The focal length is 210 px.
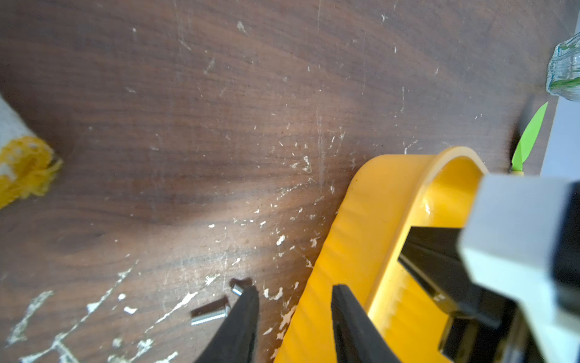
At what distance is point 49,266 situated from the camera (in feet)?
0.313

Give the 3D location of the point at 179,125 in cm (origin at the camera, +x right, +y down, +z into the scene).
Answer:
(-5.9, -2.8, 10.9)

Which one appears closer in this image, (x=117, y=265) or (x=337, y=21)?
(x=117, y=265)

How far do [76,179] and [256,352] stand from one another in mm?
158

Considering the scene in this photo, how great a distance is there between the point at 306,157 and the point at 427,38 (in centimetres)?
16.6

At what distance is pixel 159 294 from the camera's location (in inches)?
4.73

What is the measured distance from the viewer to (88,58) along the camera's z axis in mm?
89

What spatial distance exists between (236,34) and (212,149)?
6.1cm

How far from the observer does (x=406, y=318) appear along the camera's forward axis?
227 millimetres

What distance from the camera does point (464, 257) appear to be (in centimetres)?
6.7

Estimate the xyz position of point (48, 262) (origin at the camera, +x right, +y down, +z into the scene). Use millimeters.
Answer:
(-110, 35, 95)

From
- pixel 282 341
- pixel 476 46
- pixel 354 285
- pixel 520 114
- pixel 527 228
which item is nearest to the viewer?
pixel 527 228

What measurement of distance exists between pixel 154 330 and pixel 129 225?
63mm

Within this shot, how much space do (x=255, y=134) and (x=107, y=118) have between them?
7.1 cm

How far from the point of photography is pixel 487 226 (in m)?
0.062

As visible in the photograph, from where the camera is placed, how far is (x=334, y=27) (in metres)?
0.142

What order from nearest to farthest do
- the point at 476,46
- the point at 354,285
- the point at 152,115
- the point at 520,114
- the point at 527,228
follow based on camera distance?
1. the point at 527,228
2. the point at 152,115
3. the point at 354,285
4. the point at 476,46
5. the point at 520,114

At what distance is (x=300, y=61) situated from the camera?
13.5cm

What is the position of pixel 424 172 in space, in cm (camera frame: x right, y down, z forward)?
(7.7, -0.5, 11.7)

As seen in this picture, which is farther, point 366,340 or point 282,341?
point 282,341

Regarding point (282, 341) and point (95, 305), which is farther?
point (282, 341)

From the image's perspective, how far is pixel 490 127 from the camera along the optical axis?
0.288 meters

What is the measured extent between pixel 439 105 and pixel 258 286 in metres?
0.246
